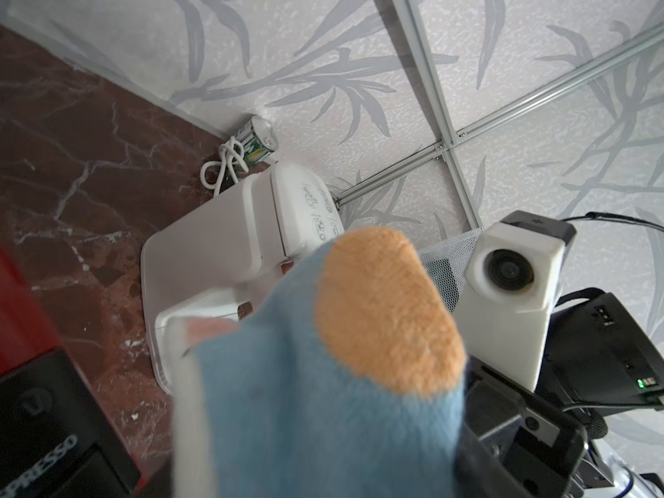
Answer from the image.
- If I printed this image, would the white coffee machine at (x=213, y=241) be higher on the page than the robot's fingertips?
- yes
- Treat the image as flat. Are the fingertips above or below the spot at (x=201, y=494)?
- above
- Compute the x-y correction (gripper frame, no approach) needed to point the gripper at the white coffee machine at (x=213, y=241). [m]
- 0.120 m left and 0.037 m down
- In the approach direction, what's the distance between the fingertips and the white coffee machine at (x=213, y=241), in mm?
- 198 mm
